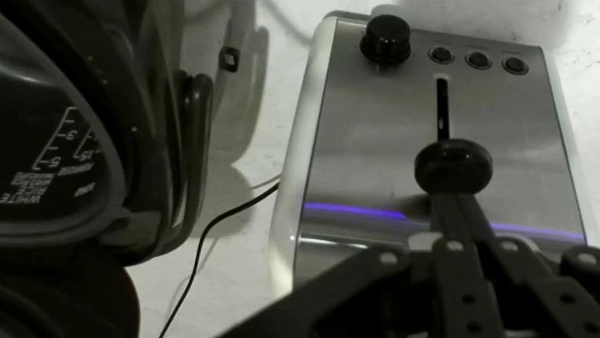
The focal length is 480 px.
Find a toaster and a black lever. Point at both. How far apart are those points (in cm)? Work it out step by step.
Toaster: at (374, 146), depth ~ 23.7 cm
Black lever: at (454, 167), depth ~ 19.1 cm
Gap in the image plane ~ 3.3 cm
Depth gap = 23.7 - 19.1 = 4.6 cm
Straight-line distance = sqrt(gap in the image plane**2 + depth gap**2) = sqrt(3.3**2 + 4.6**2) = 5.7 cm
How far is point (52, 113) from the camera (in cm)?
30.3
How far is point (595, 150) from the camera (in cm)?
41.0
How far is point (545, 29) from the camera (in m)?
0.32
